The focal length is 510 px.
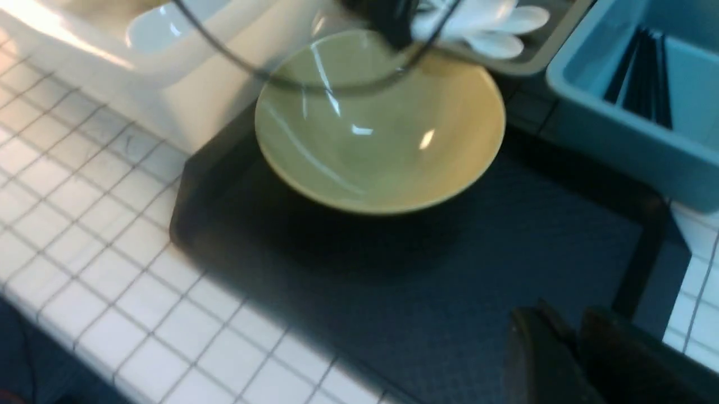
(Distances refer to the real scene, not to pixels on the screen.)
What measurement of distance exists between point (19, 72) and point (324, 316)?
49.7 cm

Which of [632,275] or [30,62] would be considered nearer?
[632,275]

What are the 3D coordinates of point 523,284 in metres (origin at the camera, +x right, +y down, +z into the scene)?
(0.137, 0.065, 0.455)

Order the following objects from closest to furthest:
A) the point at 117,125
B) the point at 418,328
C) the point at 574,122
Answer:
the point at 418,328, the point at 574,122, the point at 117,125

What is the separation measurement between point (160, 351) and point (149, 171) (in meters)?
0.20

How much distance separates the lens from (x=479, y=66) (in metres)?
0.48

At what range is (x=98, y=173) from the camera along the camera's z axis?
0.53 metres

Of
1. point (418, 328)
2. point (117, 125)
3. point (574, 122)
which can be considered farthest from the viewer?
point (117, 125)

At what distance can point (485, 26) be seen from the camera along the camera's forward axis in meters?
0.61

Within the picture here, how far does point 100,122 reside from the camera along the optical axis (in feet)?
1.88

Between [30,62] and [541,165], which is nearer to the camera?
[541,165]

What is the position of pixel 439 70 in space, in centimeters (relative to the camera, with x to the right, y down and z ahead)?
(6.9, -14.0, 50.7)

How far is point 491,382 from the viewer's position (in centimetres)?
40.7

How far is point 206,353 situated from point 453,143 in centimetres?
29.0

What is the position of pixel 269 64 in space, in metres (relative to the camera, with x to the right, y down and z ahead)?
(-0.106, -0.156, 0.540)

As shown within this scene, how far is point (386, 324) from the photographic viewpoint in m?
0.43

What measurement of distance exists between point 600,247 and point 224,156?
1.210 ft

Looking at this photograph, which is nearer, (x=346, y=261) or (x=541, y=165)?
(x=346, y=261)

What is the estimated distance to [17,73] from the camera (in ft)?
2.02

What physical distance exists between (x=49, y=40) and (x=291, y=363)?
35.1 centimetres

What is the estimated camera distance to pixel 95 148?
21.68 inches

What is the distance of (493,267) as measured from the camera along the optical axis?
465 mm

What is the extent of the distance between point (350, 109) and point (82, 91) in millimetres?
325
